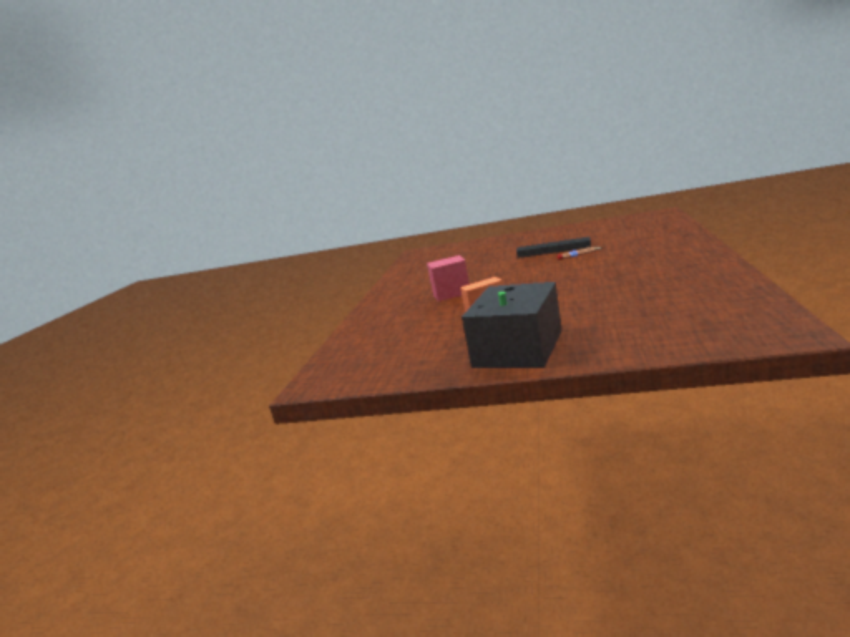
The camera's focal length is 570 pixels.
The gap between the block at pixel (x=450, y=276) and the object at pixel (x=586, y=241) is 17 centimeters.
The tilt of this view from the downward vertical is 71°.
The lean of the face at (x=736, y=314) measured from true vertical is 90°.
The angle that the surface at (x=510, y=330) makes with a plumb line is 0°.
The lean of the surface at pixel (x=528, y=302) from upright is 90°.
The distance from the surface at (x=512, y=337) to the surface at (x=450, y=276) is 33 centimeters.
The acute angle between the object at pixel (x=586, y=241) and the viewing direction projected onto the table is 74°.
